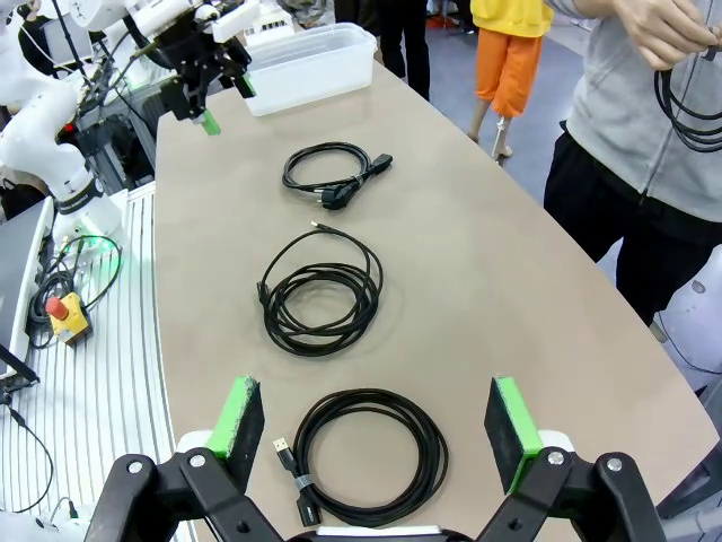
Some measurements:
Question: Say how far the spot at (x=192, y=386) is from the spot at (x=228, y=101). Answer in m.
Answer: 0.762 m

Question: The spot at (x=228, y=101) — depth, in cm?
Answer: 93.4 cm

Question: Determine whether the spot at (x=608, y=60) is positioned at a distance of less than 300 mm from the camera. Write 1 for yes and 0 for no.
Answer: 0

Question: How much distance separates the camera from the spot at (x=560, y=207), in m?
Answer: 0.802 m

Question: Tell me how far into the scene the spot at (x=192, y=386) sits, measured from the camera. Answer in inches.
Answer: 18.4 in

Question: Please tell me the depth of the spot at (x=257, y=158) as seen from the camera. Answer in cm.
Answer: 74.7 cm

